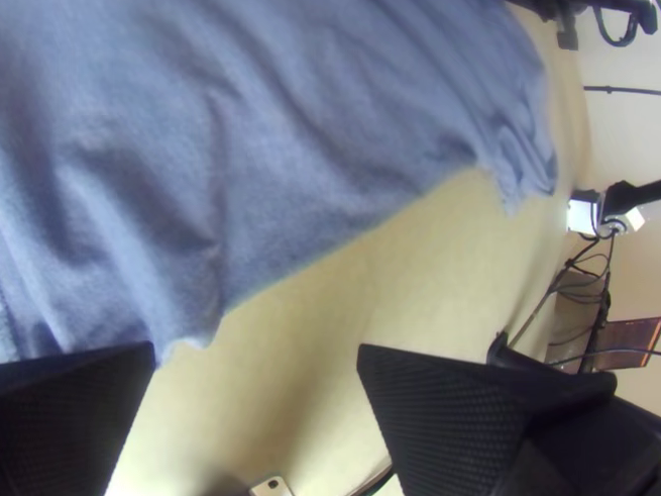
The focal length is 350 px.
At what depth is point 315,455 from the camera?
0.237 metres

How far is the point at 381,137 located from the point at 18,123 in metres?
0.205

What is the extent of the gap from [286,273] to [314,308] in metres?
0.032

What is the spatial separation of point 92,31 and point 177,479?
0.859ft

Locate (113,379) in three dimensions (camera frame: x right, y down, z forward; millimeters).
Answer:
(-53, 34, 71)

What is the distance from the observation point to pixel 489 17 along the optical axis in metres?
0.289

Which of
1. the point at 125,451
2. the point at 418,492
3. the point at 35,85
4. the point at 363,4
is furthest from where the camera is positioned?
the point at 363,4

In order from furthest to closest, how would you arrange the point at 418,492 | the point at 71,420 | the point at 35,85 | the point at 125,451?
1. the point at 125,451
2. the point at 35,85
3. the point at 418,492
4. the point at 71,420

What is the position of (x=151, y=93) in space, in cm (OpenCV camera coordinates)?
(-7.8, -7.3, 13.4)

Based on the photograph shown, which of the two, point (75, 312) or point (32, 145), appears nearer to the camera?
point (32, 145)

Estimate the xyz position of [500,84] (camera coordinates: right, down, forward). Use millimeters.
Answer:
(185, -167, 304)

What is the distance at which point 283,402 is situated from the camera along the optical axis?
20.8 cm

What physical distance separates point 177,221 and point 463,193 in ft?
0.763

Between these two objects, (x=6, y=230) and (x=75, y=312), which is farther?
(x=75, y=312)

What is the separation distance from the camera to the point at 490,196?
12.42 inches

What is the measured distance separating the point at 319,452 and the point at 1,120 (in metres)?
0.296

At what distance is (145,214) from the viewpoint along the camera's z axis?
0.465 ft

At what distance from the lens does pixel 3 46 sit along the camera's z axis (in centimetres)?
8.4

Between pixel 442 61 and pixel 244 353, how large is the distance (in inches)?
10.39

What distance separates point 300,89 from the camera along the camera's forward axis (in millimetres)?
178

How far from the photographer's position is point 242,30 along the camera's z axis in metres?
0.153

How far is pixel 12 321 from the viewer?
0.354 ft

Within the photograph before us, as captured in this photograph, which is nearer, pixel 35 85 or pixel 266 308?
pixel 35 85
